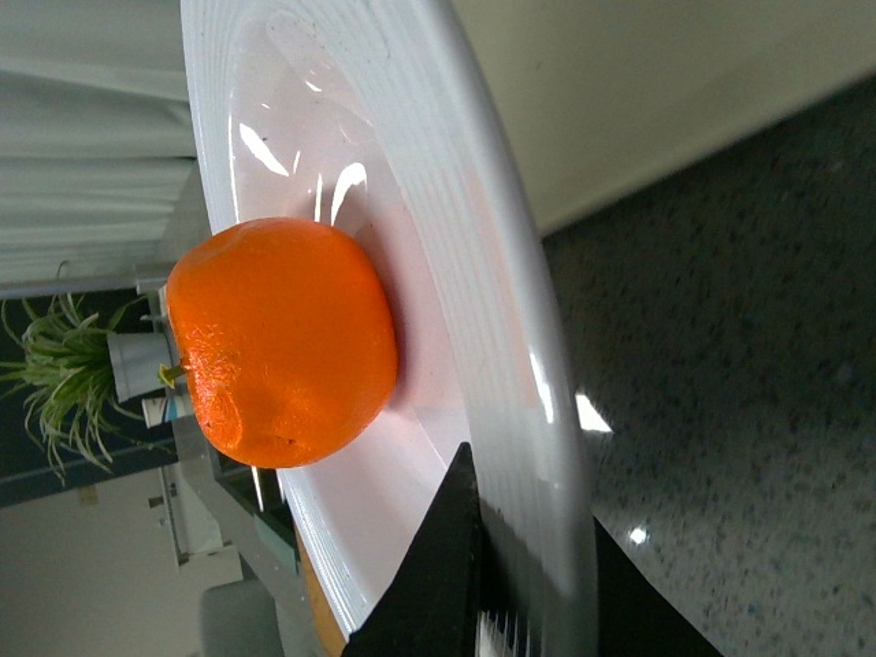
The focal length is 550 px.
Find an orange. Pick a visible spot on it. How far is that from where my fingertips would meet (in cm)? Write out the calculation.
Where the fingertips would meet: at (481, 457), depth ≈ 10.0 cm
Orange: at (281, 322), depth ≈ 13.3 cm
Ahead = object depth - fingertip depth = 13.3 - 10.0 = 3.3 cm
Right of the fingertips ≈ -4.6 cm
Down from the fingertips ≈ -2.6 cm
Total distance = √(ahead² + right² + down²) = √(3.3² + (-4.6)² + (-2.6)²) = 6.2 cm
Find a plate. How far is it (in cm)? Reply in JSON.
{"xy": [345, 115], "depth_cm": 14.4}
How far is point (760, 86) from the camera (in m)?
0.127
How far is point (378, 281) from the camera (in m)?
0.156
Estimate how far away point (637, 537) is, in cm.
19.2
